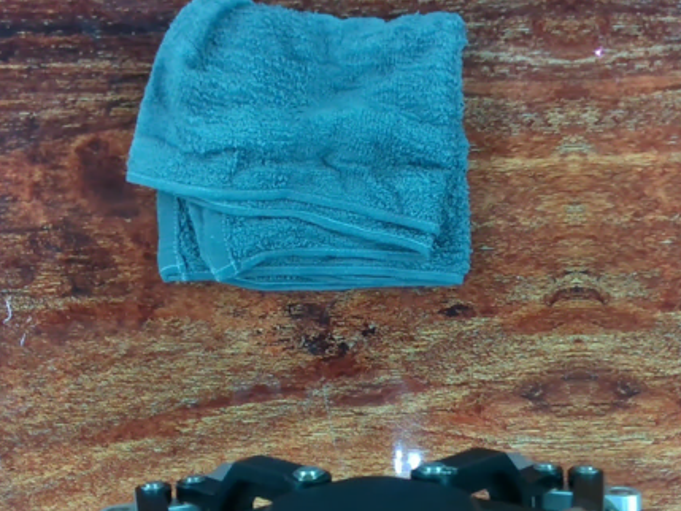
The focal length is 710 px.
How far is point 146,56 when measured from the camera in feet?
1.469

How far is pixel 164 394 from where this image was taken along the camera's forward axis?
0.446 meters

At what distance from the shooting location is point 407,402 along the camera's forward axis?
44.0cm

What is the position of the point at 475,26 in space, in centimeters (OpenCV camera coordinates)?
(8.3, -14.0, 44.0)

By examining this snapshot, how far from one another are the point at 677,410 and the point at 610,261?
102 millimetres

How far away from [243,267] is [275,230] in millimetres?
28

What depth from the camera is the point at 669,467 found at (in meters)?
0.435

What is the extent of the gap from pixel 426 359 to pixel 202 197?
0.545 ft

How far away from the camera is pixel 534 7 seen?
43.9 centimetres

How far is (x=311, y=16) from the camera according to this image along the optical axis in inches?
16.71

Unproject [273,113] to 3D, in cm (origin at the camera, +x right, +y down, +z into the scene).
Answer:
(-3.8, -8.1, 41.5)

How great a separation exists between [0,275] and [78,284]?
47 mm

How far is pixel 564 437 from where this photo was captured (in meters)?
0.437

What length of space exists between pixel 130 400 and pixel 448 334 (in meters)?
0.200

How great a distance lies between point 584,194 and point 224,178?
21.8 cm

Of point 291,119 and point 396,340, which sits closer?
point 291,119

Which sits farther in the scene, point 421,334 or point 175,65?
point 421,334

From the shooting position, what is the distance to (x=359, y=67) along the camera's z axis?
420 mm

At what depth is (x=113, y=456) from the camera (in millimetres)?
446

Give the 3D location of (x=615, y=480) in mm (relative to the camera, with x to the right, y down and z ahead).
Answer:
(170, 139, 435)

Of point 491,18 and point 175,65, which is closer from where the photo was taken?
point 175,65
